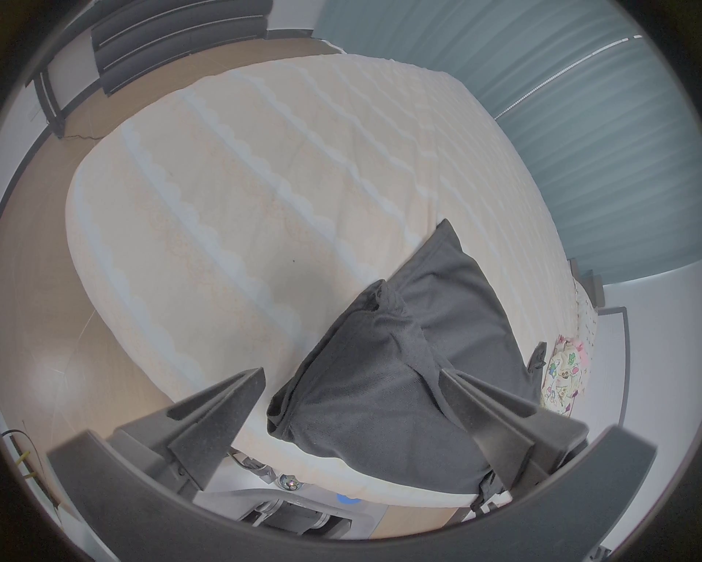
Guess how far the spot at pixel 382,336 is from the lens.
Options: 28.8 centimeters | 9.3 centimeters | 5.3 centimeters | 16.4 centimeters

16.4 centimeters

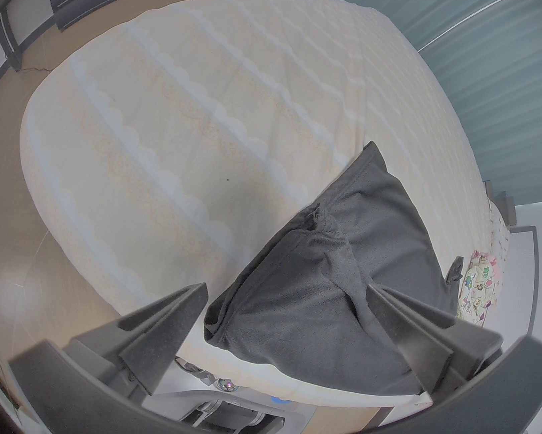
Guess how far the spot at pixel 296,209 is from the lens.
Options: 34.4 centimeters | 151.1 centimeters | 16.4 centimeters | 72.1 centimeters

16.4 centimeters

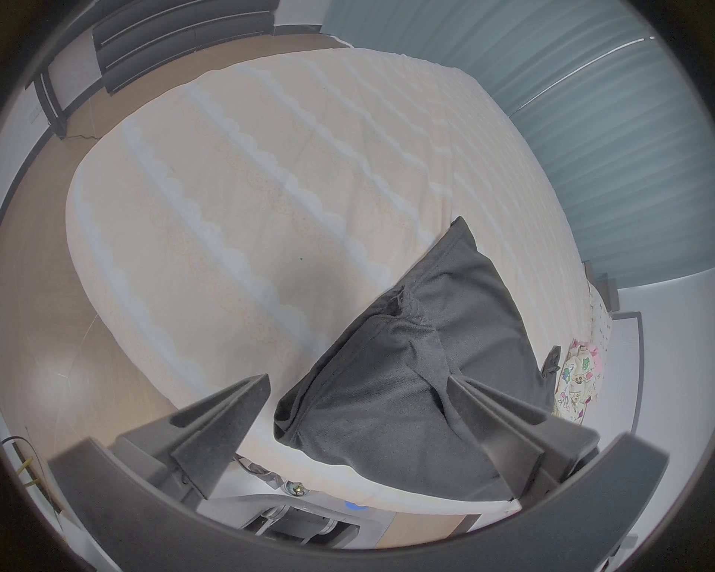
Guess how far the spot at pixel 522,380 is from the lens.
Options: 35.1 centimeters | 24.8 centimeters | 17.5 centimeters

24.8 centimeters

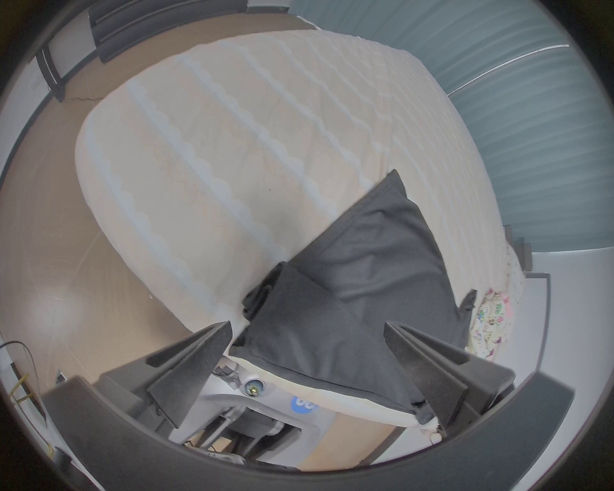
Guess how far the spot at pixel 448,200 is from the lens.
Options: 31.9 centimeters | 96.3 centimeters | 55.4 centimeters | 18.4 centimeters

31.9 centimeters

